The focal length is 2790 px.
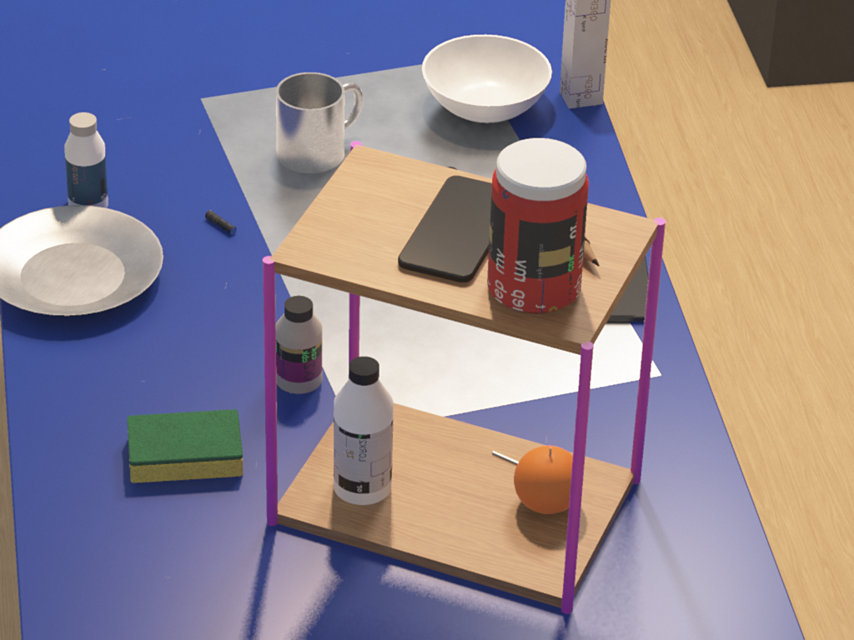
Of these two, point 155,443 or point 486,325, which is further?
point 155,443

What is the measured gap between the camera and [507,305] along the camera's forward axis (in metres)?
2.53

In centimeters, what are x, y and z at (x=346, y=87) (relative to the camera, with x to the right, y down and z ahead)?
(-9.5, -27.4, 327.4)

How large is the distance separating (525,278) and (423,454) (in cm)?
40.6

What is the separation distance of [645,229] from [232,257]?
0.65 metres

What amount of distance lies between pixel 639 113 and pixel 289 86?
162.0cm

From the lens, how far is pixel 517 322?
8.281 feet

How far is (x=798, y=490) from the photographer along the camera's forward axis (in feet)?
13.27

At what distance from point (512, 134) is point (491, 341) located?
1.307 ft

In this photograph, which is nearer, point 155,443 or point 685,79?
point 155,443

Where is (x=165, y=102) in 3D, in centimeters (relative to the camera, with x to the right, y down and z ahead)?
(-31.7, -26.3, 337.6)

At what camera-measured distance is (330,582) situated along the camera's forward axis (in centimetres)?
272.7

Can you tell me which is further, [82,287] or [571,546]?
[82,287]

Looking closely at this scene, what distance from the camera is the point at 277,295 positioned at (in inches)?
121.41

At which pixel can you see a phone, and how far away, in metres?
(452, 232), 2.615 metres

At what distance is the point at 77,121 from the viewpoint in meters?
3.13

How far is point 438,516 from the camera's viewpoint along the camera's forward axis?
2.79 m

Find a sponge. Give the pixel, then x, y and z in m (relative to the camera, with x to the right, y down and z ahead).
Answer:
[184, 446], at (-0.247, 0.129, 2.836)

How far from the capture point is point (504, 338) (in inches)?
119.40
